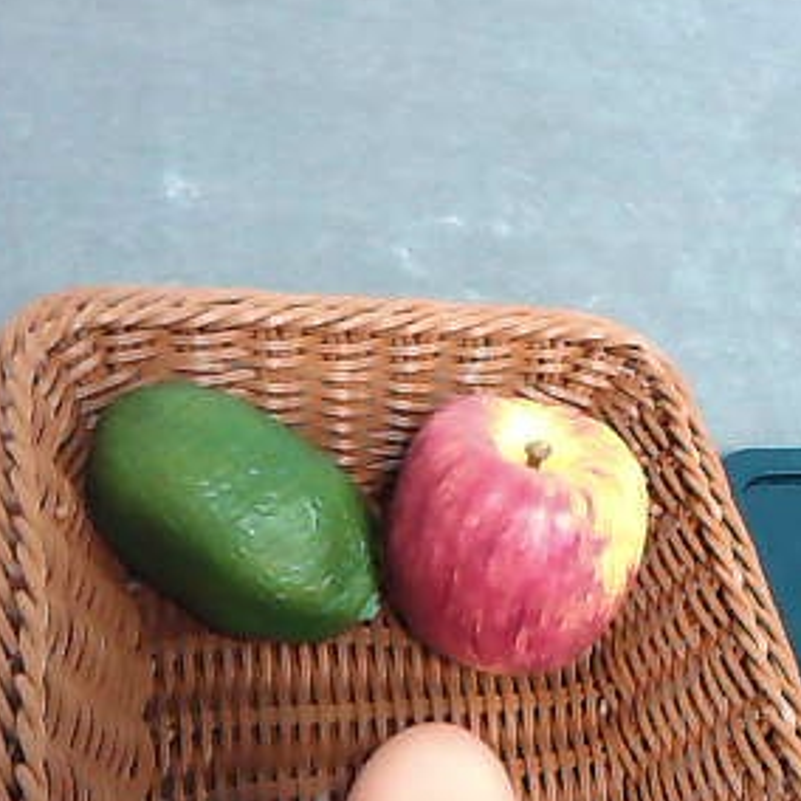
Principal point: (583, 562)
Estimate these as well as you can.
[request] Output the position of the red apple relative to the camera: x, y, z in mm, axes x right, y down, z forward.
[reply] (-18, -9, 324)
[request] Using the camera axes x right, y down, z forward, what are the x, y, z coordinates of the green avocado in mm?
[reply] (-88, -13, 322)
